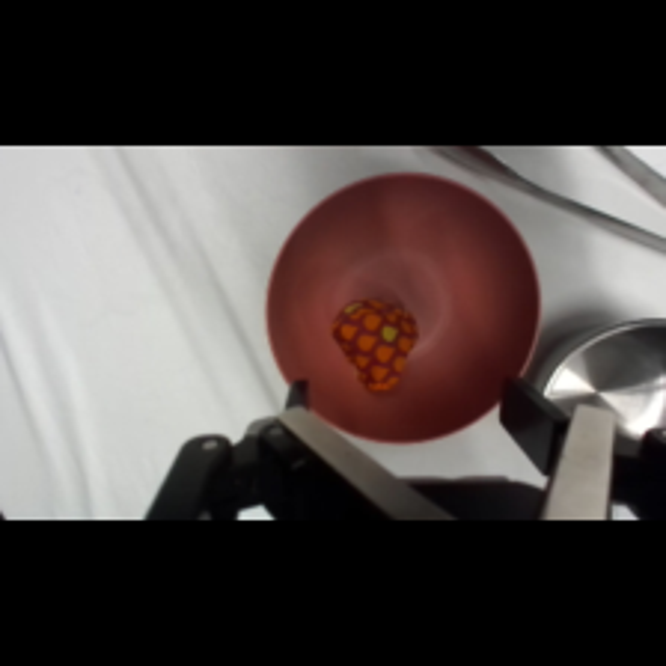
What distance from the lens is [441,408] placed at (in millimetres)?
259

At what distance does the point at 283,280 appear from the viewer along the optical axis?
0.793 feet

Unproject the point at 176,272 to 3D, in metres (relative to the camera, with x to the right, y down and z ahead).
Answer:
(-0.131, -0.055, 0.300)

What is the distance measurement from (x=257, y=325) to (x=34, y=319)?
204 mm

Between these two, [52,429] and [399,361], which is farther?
[52,429]

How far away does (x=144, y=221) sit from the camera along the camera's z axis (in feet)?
0.966

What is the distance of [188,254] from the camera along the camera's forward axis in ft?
0.971

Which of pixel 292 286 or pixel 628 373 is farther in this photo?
pixel 628 373

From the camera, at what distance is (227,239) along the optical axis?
29.0 centimetres

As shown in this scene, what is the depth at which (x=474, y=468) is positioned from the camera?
30.3 cm

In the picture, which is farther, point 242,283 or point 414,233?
point 242,283

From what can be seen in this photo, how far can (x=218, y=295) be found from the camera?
11.81 inches

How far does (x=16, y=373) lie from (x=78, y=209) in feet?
0.543

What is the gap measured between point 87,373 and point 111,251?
0.114m

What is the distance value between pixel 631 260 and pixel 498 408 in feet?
0.477

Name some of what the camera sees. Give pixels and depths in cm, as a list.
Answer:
- red ball (376, 343): 27.7 cm
- pink bowl (402, 304): 28.5 cm
- table (135, 298): 30.8 cm
- steel bowl (610, 379): 27.8 cm

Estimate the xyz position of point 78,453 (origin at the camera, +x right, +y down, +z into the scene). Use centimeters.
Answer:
(-24.3, 11.1, 34.2)

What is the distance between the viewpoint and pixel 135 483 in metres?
0.342
